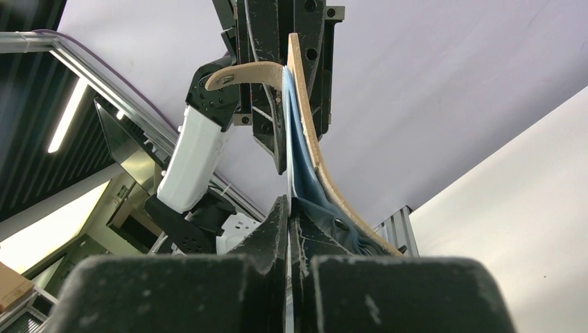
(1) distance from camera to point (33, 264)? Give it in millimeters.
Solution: around 4208 mm
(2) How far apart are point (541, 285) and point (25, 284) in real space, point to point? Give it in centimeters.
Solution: around 396.3 cm
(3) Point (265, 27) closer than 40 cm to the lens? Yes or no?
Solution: yes
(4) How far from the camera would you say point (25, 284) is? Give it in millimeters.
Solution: around 2884 mm
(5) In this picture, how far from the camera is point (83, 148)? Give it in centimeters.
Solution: around 377.5 cm
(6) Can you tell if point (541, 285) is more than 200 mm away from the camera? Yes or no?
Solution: yes
